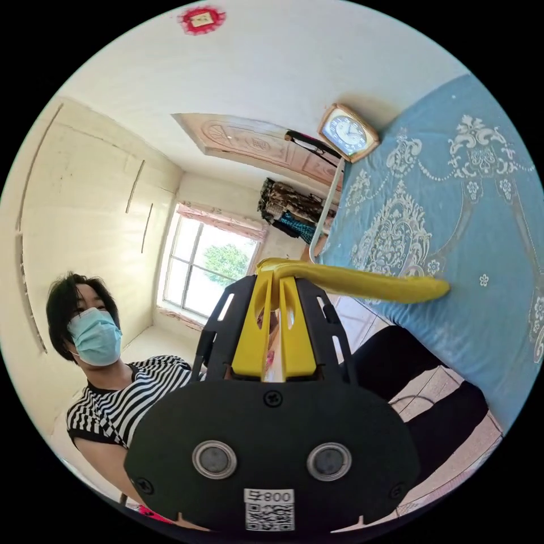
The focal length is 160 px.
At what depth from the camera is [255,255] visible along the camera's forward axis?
12.319ft

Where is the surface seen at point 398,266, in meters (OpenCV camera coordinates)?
(0.435, -0.038, 0.450)

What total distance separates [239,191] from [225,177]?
1.532 ft

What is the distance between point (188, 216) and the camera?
3.369m

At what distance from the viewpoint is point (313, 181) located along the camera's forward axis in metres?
2.216

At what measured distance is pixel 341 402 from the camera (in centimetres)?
4.2

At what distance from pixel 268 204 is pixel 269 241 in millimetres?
1153

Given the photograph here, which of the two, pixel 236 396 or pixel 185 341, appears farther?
pixel 185 341

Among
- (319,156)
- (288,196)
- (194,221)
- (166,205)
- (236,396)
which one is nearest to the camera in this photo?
(236,396)

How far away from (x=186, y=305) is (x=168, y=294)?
69.8 cm

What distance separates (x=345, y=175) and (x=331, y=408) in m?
1.507

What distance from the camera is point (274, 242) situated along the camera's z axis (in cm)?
364.8

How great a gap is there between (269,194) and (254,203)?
97.8cm

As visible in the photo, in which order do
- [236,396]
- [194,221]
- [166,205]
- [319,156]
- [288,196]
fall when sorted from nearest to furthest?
[236,396] → [319,156] → [288,196] → [166,205] → [194,221]

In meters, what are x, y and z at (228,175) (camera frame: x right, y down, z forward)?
(-0.974, -2.161, 2.919)

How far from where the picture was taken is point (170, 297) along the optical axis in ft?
14.145

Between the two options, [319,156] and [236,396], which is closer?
[236,396]

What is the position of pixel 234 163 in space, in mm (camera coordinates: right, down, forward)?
(-668, -1931, 2253)

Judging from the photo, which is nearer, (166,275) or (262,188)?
(262,188)

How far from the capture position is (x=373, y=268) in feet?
1.923

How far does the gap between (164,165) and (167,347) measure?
461.4 centimetres

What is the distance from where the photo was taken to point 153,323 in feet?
13.594

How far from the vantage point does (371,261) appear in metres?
0.610
